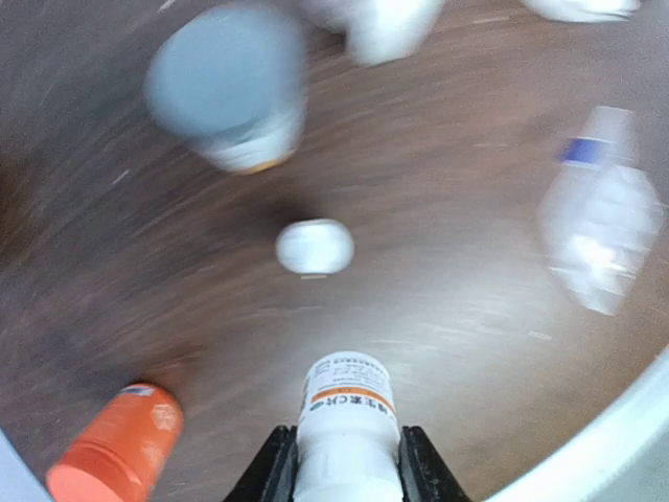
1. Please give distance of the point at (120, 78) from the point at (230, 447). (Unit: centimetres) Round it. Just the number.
29
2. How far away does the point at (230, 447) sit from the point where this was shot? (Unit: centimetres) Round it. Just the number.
24
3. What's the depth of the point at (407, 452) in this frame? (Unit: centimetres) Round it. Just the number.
8
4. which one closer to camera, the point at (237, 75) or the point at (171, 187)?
point at (237, 75)
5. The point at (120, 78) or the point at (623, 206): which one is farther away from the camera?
point at (623, 206)
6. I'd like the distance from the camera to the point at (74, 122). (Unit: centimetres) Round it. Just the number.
20
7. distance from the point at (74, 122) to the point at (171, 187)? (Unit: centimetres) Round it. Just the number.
10
